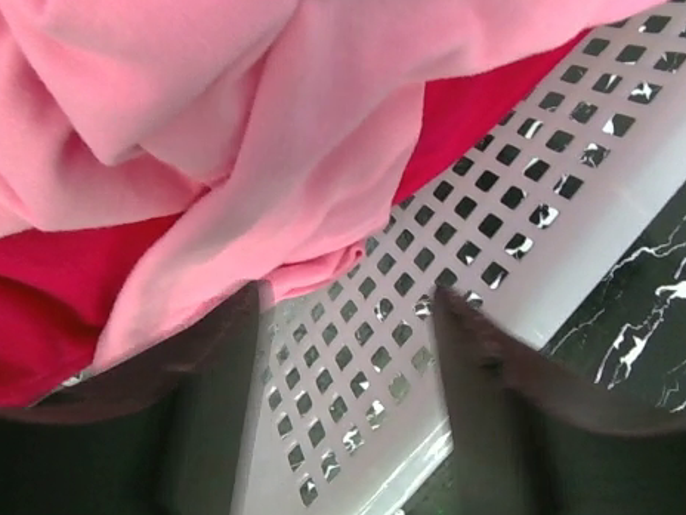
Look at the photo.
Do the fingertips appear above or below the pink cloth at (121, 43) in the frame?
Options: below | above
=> below
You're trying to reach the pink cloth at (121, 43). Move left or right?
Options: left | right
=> left
